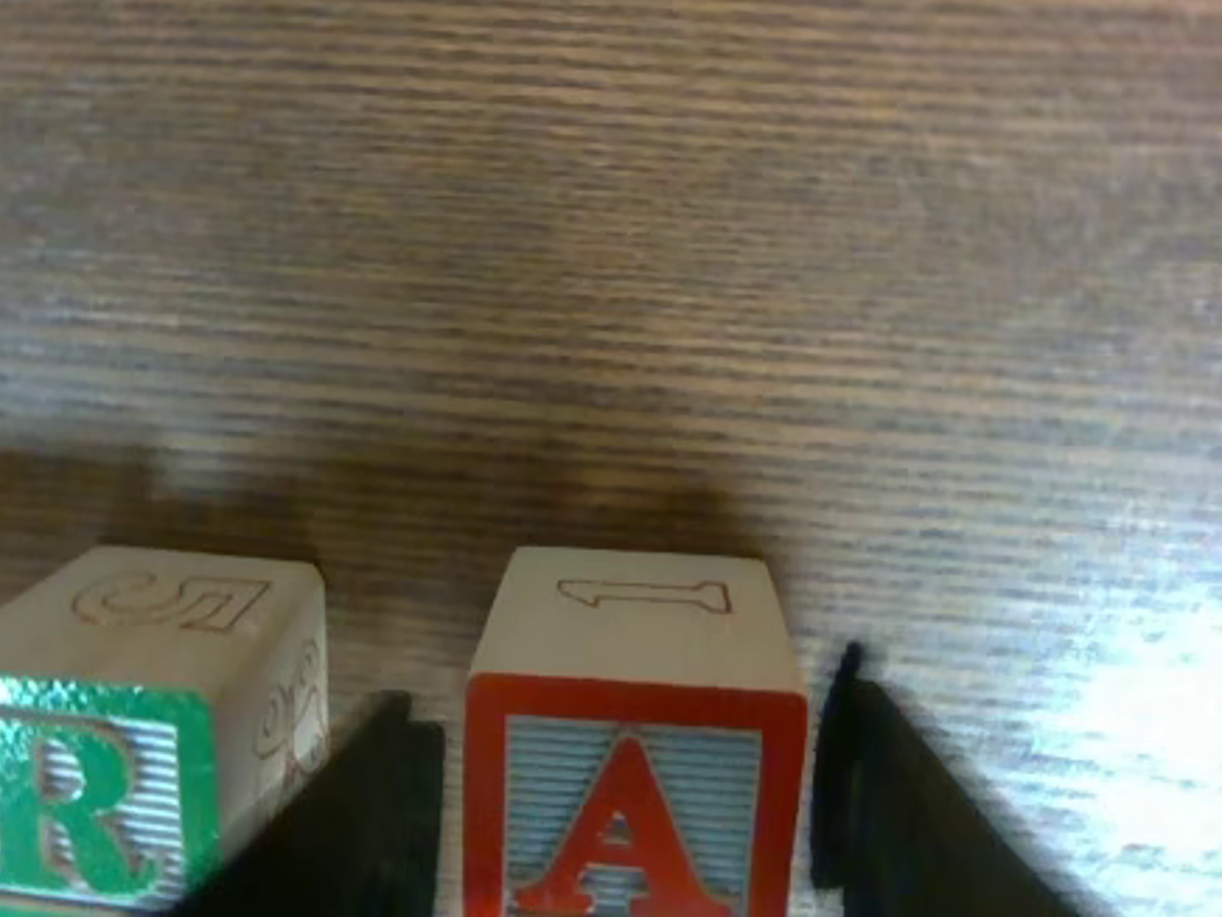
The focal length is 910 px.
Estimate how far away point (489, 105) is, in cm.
9.9
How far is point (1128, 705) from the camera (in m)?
0.108
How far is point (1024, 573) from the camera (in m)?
0.106
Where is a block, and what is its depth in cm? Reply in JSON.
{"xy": [634, 696], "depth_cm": 8.0}
